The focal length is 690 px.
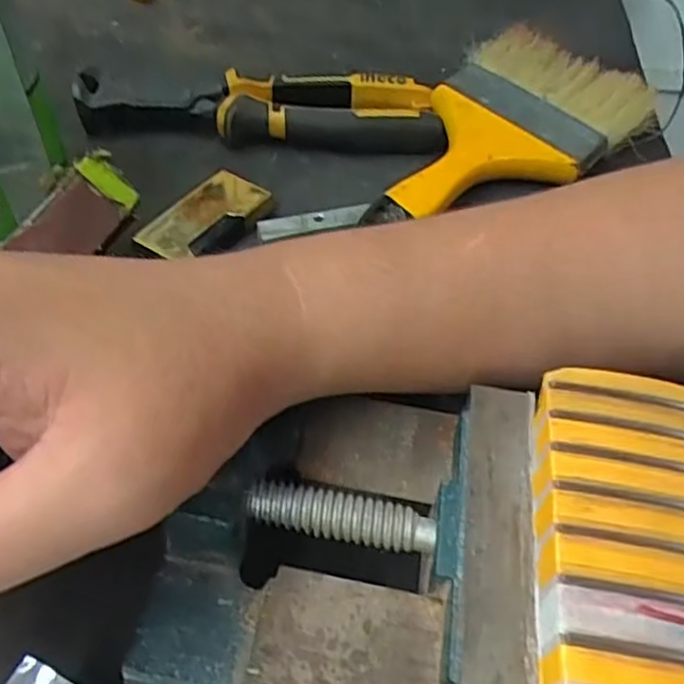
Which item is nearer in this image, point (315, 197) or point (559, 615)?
point (559, 615)

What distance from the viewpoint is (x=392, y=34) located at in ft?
1.62

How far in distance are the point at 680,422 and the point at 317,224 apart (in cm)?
20.2

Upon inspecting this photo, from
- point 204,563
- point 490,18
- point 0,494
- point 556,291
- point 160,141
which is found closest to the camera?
point 0,494

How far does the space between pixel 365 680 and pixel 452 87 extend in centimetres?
31.7

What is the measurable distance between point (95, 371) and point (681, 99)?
101.9 cm

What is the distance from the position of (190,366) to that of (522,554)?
0.10 m

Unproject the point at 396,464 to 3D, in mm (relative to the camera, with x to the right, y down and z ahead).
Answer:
(18, 41, 230)

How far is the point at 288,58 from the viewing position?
0.49 meters

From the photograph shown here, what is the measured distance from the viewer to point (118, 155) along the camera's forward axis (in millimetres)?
401

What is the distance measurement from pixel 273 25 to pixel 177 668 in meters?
0.44

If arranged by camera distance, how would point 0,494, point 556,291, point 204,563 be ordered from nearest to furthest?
1. point 0,494
2. point 204,563
3. point 556,291

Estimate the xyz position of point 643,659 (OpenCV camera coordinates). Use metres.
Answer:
(0.070, 0.073, 0.160)

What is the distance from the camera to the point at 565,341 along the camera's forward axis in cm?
24.1

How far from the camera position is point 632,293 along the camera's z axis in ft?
0.79

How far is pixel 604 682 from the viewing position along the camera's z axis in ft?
0.51

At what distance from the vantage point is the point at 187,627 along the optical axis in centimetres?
19.4

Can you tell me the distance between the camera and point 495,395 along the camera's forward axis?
0.745 ft

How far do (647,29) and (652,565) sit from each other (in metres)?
0.87

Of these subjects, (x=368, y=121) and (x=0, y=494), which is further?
(x=368, y=121)

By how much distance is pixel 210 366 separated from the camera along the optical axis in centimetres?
17.3

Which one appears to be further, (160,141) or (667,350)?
(160,141)

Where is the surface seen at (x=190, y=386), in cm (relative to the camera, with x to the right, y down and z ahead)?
(-3.7, 1.1, 16.7)
